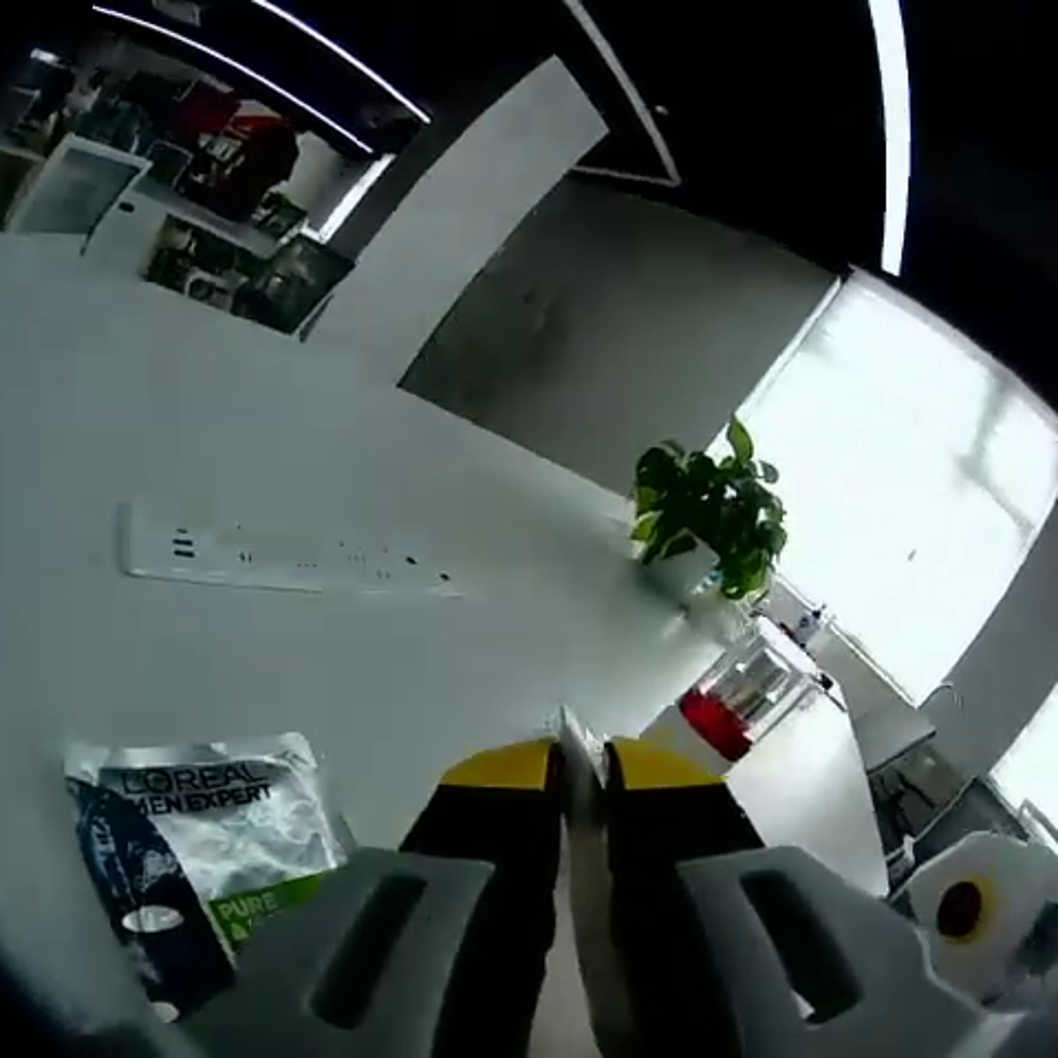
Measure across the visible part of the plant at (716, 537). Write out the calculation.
Physical span ≈ 30.9 cm
Endpoints: (686, 453), (739, 598)
Span in the image = √((739 − 686)² + (598 − 453)²) = 154 px
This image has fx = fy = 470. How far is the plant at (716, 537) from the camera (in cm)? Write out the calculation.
Depth = focal length × physical span ÷ span in the image = 470 × 30.9 ÷ 154 = 94.3 cm
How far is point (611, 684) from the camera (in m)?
0.429
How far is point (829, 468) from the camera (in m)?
2.126
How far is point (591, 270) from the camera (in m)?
2.919
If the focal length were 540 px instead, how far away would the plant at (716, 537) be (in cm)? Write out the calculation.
Depth = focal length × physical span ÷ span in the image = 540 × 30.9 ÷ 154 = 108.4 cm
